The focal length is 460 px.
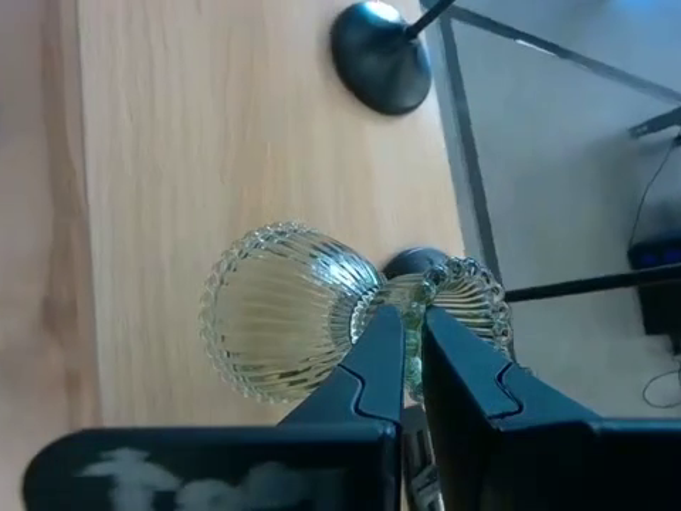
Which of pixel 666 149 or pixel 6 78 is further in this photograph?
pixel 666 149

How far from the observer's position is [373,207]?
0.828ft

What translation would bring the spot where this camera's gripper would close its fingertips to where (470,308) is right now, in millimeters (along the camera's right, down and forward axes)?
(16, -4, 14)

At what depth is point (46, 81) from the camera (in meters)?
0.32

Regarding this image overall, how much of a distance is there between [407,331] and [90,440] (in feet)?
0.22

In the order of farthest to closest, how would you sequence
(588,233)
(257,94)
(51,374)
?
(588,233) → (51,374) → (257,94)

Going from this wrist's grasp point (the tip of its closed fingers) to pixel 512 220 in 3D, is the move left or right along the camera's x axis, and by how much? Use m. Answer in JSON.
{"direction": "right", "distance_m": 0.685}

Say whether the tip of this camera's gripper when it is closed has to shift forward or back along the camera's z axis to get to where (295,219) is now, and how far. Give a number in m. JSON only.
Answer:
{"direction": "forward", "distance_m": 0.119}

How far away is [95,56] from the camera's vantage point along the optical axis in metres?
0.20

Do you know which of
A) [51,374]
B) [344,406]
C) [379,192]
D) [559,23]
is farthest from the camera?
[559,23]

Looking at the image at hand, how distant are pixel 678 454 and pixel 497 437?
0.03m

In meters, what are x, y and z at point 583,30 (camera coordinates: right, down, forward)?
(1.364, -1.263, 2.459)

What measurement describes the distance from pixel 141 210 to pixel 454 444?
0.16 meters

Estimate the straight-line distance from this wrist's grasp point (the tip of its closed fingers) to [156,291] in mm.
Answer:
123

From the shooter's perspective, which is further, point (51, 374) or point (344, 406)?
point (51, 374)

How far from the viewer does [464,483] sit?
0.231 ft

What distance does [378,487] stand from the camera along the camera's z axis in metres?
0.04

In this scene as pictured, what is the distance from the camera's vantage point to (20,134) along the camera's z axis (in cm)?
30.5

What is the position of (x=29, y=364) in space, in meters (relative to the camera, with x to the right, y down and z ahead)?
(-0.182, 0.064, 0.284)

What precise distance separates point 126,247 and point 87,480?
16.7 centimetres

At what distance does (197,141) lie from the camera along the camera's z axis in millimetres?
210

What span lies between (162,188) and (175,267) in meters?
0.03

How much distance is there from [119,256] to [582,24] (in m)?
2.99

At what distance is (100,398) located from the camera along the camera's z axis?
174 mm

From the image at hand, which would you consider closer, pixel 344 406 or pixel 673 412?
pixel 344 406

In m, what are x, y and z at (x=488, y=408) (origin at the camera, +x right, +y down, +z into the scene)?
(0.020, 0.021, 0.062)

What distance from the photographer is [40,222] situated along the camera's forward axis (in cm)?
30.1
